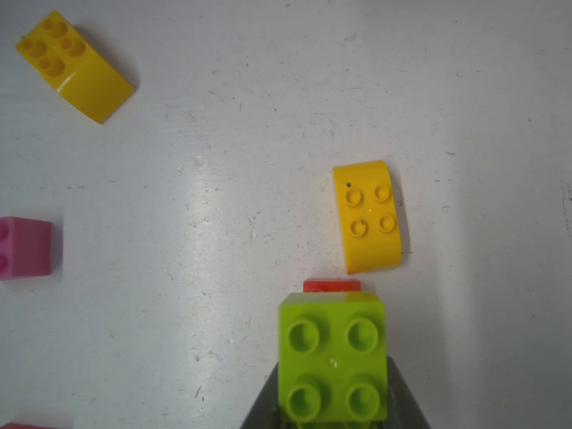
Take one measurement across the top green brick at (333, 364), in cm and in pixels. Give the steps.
True size ≈ 3.2 cm
Edge pixels: (278, 365), (386, 364)
Apparent size = √((386 - 278)² + (365 - 364)²) = 108 px
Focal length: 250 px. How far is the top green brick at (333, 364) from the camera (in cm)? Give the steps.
Depth = focal length · true size / apparent size = 250 · 3.2 / 108 = 7.4 cm
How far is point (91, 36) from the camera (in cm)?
17.2
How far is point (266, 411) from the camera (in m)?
0.066
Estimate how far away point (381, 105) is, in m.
0.169
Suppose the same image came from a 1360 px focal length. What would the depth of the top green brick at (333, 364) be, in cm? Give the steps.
Depth = focal length · true size / apparent size = 1360 · 3.2 / 108 = 40.3 cm
